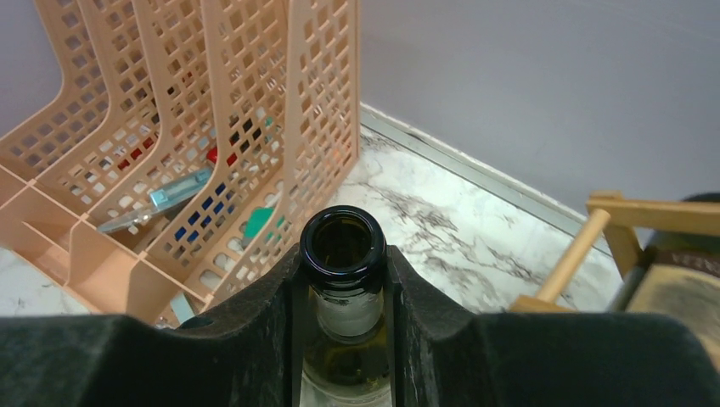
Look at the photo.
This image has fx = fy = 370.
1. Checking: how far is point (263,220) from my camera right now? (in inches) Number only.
16.5
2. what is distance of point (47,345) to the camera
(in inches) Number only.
1.3
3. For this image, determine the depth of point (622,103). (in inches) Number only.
13.2
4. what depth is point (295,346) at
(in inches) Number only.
4.5
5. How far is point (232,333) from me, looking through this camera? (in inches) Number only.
2.5
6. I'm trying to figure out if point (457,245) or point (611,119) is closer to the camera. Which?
point (611,119)
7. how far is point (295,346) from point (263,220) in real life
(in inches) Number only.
12.6
